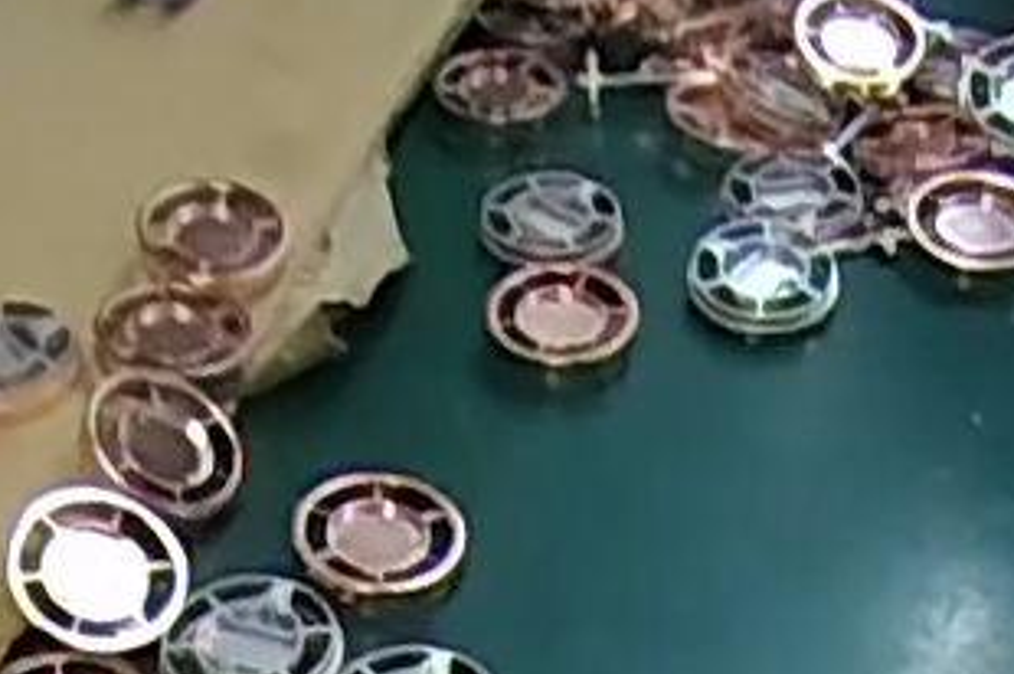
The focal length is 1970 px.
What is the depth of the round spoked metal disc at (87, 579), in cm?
43.8
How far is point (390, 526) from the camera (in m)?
0.449
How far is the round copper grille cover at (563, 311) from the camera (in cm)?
51.4
